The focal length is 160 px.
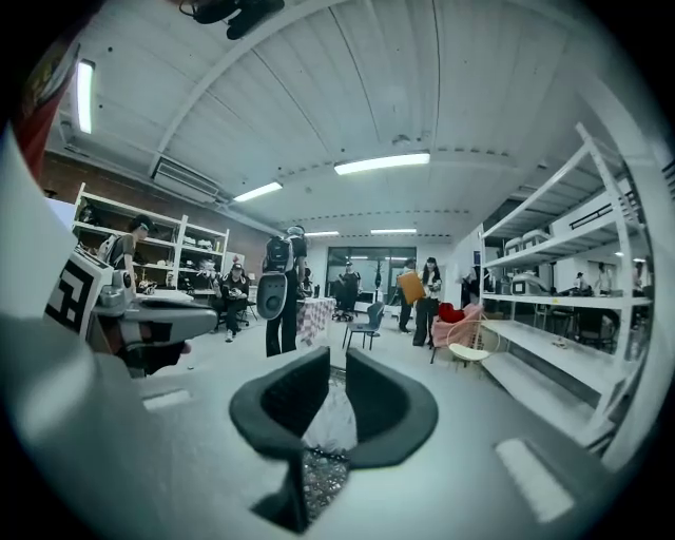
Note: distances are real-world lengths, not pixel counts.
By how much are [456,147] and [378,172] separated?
1247 millimetres

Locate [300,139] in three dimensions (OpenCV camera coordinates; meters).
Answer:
(-0.536, -1.795, 1.805)

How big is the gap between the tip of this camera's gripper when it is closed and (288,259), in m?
1.553

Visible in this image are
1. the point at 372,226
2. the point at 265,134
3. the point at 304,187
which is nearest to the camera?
the point at 265,134

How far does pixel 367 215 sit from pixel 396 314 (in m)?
3.382

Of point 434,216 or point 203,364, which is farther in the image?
point 434,216

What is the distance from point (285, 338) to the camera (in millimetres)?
1579

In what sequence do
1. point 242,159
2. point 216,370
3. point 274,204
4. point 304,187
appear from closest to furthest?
point 216,370, point 242,159, point 304,187, point 274,204

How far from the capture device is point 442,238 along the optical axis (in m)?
4.583

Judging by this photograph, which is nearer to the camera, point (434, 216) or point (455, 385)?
point (455, 385)

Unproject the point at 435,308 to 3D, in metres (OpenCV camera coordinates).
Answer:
(1.728, 0.703, 2.561)

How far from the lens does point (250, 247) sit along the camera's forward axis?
4.400 meters

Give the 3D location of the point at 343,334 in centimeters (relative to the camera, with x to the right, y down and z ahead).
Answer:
(9.2, 135.1, 313.7)

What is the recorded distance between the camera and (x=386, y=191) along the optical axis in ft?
9.448

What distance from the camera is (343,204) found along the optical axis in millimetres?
3564

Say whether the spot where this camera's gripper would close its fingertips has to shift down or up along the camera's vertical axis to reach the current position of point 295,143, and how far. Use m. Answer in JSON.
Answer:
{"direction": "up", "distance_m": 1.843}

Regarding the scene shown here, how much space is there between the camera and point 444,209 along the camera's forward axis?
10.257ft

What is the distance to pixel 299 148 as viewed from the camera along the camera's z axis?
1963mm

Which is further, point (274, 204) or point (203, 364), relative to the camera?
point (274, 204)

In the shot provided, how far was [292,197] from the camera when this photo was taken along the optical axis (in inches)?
133.85

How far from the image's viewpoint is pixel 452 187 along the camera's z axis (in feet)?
7.647

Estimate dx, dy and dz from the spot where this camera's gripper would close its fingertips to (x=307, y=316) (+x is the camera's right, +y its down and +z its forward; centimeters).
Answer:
(-35.6, 49.7, 166.9)

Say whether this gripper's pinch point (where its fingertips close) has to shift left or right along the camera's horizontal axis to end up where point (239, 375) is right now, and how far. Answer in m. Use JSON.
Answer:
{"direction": "left", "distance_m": 1.040}

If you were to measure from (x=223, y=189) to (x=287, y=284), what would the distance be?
3.264 metres

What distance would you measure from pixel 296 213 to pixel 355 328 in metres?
3.475

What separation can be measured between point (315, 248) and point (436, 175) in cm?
480.5

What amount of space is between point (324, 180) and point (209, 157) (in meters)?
2.125
